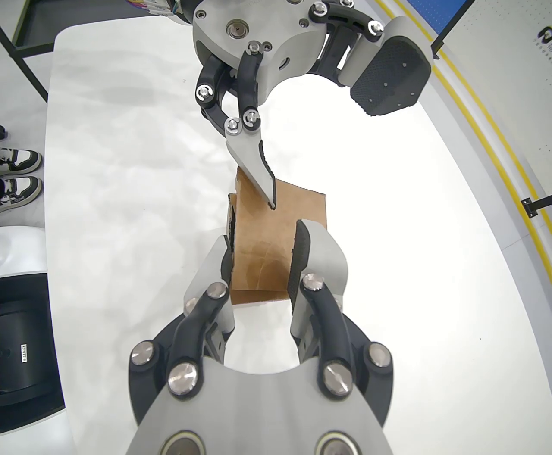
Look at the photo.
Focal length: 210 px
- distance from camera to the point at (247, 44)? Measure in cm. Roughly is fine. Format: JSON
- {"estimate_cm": 11}
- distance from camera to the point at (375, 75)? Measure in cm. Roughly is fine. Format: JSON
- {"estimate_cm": 13}
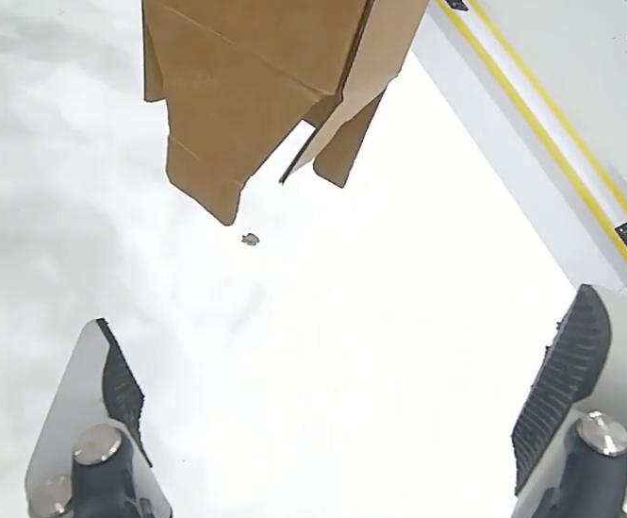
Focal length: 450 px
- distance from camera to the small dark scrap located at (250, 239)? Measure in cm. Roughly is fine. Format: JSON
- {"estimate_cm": 38}
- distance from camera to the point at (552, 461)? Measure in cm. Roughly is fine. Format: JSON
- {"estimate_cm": 7}
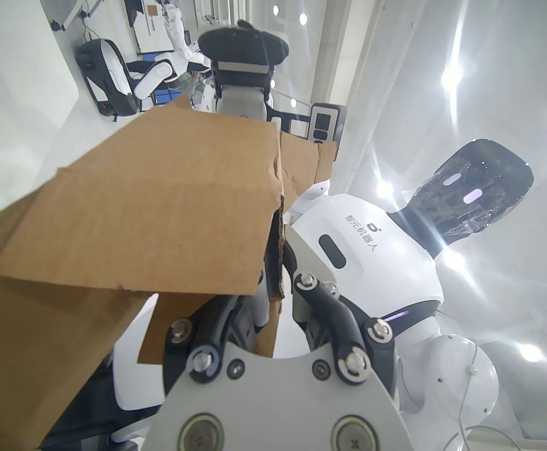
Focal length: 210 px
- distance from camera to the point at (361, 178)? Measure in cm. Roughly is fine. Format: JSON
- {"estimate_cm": 504}
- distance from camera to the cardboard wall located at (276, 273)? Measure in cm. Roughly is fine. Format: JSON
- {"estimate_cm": 11}
